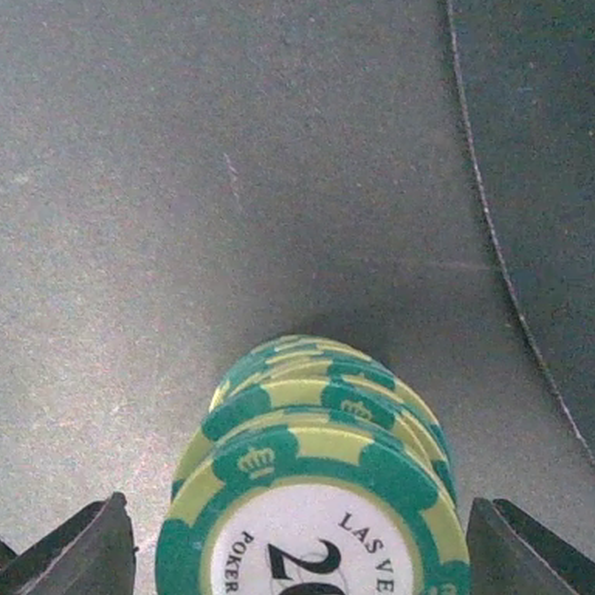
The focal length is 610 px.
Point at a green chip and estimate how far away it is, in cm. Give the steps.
Position in the image: (313, 570)
Edge pixels: (157, 553), (465, 553)
Span in pixels = 465 - 157 = 308 px
Physical span ≈ 3.8 cm
Distance = focal length × physical span / span in pixels = 610 × 3.8 / 308 = 7.5 cm
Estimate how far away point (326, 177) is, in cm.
13.6
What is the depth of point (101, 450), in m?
0.15
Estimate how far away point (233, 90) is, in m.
0.13
